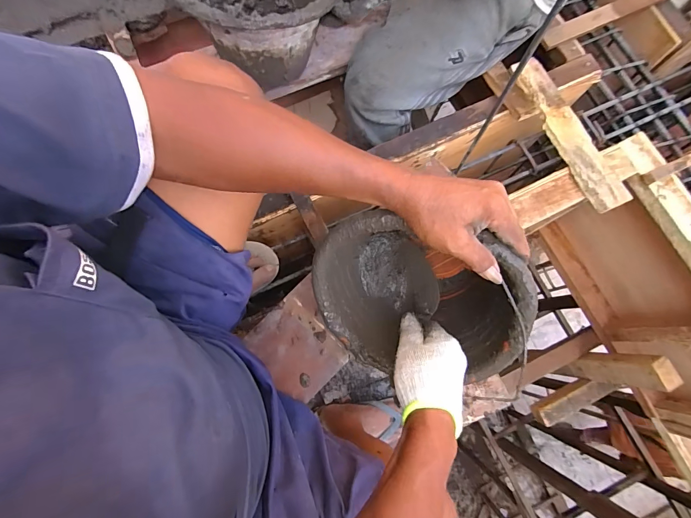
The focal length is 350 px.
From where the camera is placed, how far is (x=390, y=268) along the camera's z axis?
1.735 ft

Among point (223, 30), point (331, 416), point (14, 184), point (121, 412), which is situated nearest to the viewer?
point (14, 184)

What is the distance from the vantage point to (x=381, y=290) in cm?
53.3

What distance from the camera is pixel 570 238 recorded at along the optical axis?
3.306 feet

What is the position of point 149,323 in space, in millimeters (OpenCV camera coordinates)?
(-163, 54, 295)

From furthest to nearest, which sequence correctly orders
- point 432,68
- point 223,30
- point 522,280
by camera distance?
point 432,68 > point 223,30 > point 522,280

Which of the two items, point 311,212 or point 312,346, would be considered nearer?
point 312,346

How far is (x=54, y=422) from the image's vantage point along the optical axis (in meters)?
0.195

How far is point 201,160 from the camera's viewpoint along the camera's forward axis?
281mm

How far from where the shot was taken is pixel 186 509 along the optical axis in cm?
23.7

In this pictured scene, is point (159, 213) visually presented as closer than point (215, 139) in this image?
No

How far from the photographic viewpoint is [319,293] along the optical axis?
45.7cm

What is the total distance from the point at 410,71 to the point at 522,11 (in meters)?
0.209

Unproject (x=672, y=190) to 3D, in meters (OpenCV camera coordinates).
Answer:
(0.634, -0.132, 0.686)

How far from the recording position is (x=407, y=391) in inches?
14.49

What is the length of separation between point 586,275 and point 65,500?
46.73 inches

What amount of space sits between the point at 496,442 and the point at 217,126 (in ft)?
7.503

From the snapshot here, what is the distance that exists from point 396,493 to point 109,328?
0.858 feet

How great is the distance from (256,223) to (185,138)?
40.8cm

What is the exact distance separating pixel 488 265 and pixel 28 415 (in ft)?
1.164

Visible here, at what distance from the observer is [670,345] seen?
2.814ft

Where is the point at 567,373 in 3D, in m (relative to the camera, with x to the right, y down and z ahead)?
(0.686, 0.353, 1.093)
